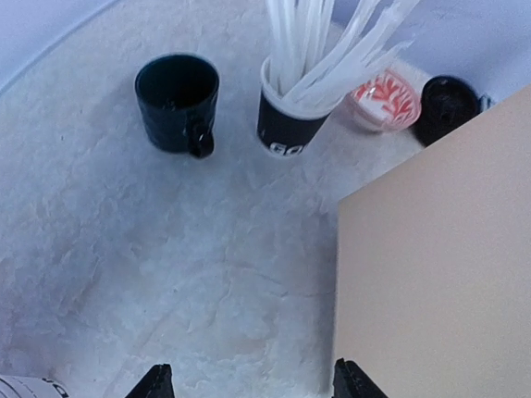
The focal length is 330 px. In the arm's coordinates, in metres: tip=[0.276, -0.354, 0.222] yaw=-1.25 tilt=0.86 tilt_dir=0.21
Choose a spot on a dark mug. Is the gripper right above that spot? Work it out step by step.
Dark mug: pixel (177, 100)
Where the gripper would land: (223, 357)
Offset right in the image ≈ -0.062 m
Offset up in the image ≈ 0.288 m
Image right, in the arm's axes = (cos(yaw), sin(yaw)) = (cos(-1.25), sin(-1.25)) = (0.315, -0.949)
Image up, in the arm's axes = (-sin(yaw), cos(yaw)) = (0.949, 0.315)
Move = offset right × image right + offset up × image up = -0.062 × (0.315, -0.949) + 0.288 × (0.949, 0.315) = (0.254, 0.150) m
Goal = tip + move = (0.276, -0.354) + (0.254, 0.150) = (0.530, -0.204) m
Distance to move = √(0.254² + 0.150²) = 0.295 m
Lined up (within 0.02 m)? 0.295 ≥ 0.02, so no
